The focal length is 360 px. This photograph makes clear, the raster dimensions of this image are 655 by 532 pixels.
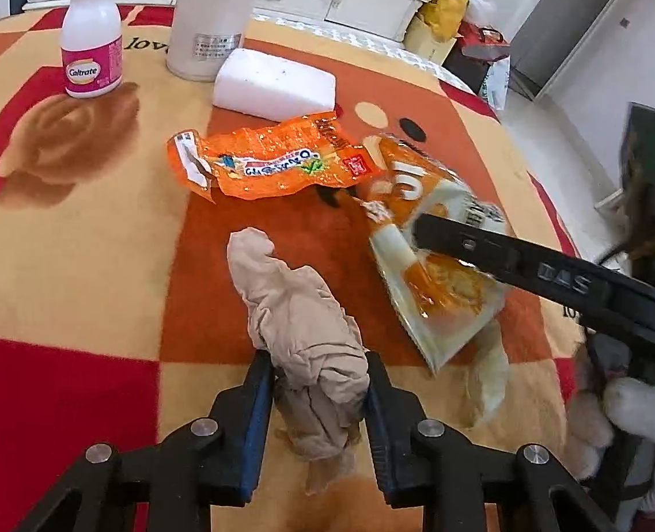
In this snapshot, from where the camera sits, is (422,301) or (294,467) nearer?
(294,467)

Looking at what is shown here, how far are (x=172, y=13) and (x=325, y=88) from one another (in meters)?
0.26

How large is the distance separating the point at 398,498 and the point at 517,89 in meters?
3.55

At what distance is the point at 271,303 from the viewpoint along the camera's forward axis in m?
0.12

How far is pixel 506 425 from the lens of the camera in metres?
0.18

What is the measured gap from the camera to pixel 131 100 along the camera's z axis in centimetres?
22.1

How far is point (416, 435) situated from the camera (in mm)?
74

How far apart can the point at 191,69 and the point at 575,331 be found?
15.66 inches

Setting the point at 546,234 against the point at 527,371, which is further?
the point at 546,234

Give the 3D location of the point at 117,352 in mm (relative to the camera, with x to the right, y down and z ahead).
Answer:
(-94, 38, 135)

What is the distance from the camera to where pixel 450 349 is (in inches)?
6.72

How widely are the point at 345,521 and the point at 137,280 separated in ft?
0.49

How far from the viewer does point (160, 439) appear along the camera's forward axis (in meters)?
0.12

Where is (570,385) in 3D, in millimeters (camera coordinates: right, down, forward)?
(193, 92, 221)

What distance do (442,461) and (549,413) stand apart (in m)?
0.20

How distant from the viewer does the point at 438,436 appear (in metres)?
0.07

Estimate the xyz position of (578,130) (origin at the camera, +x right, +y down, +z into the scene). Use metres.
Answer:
(2.239, -1.223, 2.411)

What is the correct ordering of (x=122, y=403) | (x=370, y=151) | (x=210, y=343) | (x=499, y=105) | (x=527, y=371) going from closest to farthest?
(x=122, y=403) < (x=210, y=343) < (x=527, y=371) < (x=370, y=151) < (x=499, y=105)

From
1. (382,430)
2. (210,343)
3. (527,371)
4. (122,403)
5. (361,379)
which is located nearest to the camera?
(382,430)

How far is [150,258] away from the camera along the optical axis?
0.16 meters

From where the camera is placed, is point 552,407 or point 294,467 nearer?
point 294,467

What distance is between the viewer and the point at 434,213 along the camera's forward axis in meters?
0.18

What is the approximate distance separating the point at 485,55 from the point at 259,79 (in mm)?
1911
